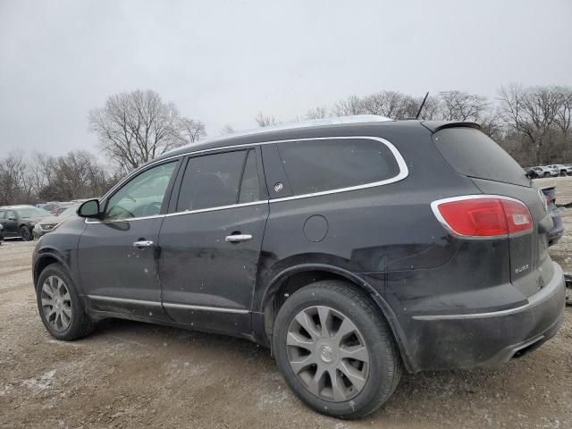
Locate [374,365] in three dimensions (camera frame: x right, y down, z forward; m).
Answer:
(0.49, 0.83, 2.29)

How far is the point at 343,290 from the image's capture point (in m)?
2.42

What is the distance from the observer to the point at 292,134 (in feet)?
9.41

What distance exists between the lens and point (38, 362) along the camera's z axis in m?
3.69

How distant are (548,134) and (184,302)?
81.5 m

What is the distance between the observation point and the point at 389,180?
2396mm

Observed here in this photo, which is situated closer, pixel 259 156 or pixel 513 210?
pixel 513 210

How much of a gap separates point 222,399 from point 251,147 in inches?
69.3

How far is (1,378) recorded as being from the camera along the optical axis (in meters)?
3.41

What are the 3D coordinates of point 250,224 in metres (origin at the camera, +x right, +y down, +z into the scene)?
(-0.24, 0.07, 2.78)

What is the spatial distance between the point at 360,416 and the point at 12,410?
7.80ft

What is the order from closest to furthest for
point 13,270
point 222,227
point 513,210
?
point 513,210 → point 222,227 → point 13,270

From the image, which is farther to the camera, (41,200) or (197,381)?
(41,200)

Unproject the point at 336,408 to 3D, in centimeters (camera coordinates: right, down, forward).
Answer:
(30, 114, 245)

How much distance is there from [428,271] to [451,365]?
0.54m

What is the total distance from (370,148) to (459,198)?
61cm

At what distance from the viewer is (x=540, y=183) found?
24.4m

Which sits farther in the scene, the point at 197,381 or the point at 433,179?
the point at 197,381

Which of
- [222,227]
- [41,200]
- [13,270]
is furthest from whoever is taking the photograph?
[41,200]

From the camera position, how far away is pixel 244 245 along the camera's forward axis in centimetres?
278

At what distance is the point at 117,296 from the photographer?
11.8 ft

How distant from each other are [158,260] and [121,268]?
0.50 metres

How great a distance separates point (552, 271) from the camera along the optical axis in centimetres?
257
